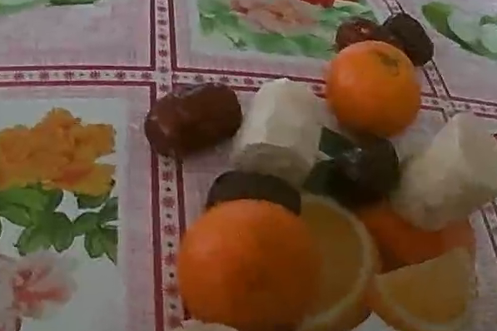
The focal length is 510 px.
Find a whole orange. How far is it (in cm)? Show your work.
Location: (246, 266)
Edges: (181, 242), (316, 290)
Size in the image = sqrt((316 - 181)^2 + (290 - 242)^2) = 143 px
Real size ≈ 3.4 cm
Distance = focal length * real size / size in the image = 510 * 3.4 / 143 = 12.1 cm
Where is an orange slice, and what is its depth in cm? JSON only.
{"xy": [344, 243], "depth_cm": 15.4}
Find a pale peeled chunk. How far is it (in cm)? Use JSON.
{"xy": [459, 172], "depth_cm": 13.6}
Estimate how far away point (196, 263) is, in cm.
11.7
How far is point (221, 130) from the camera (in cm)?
15.3
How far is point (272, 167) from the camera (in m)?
0.14
